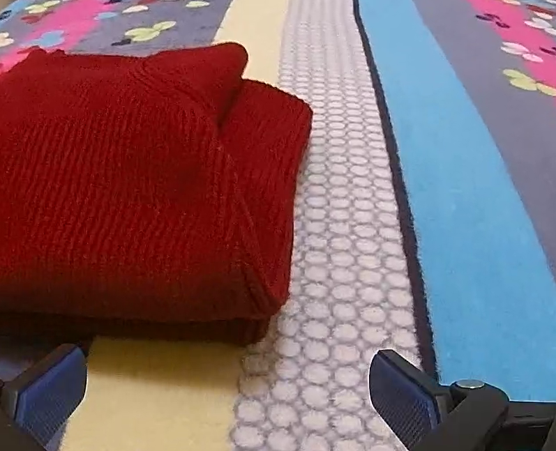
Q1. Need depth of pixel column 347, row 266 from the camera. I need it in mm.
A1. 325mm

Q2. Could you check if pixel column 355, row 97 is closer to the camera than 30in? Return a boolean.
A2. True

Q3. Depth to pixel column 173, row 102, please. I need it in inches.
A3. 12.1in

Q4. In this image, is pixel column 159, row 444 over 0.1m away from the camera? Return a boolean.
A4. True

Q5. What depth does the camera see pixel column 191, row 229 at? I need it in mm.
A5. 252mm

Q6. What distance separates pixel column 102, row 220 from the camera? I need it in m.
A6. 0.262m

